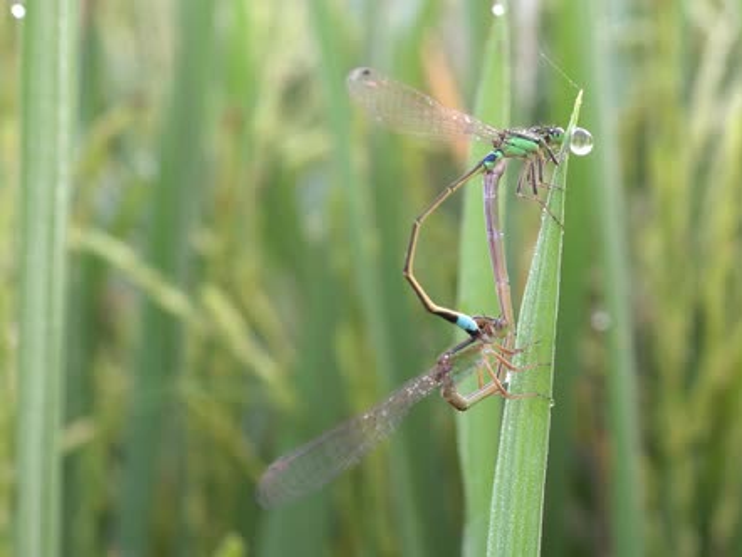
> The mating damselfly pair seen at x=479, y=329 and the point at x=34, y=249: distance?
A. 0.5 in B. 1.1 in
B. 1.1 in
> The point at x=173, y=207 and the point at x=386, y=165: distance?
0.8 in
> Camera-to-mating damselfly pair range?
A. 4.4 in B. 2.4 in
A. 4.4 in
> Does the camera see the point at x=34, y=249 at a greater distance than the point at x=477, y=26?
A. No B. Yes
A. No
